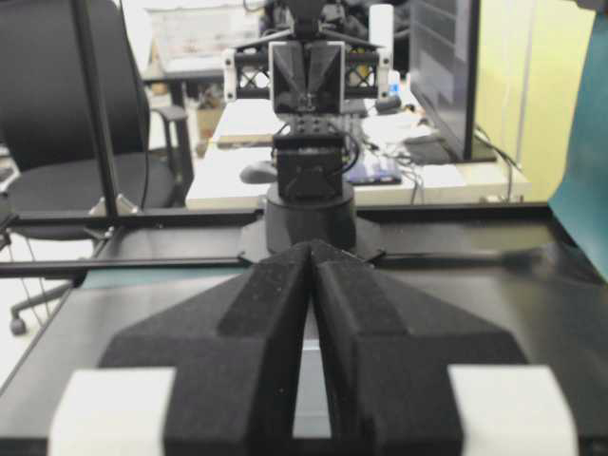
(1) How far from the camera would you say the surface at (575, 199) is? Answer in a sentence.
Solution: The surface at (575, 199) is at a depth of 86.0 cm.
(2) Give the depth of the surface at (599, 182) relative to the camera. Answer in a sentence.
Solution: The depth of the surface at (599, 182) is 79.0 cm.
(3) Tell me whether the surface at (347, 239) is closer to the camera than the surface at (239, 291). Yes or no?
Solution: No.
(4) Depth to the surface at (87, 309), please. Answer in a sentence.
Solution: Seen from the camera, the surface at (87, 309) lies at a depth of 71.2 cm.
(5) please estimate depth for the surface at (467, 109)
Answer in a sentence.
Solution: The surface at (467, 109) has a depth from the camera of 107.2 cm.
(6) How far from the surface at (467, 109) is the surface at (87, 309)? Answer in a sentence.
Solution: The surface at (87, 309) and the surface at (467, 109) are 71.4 cm apart.
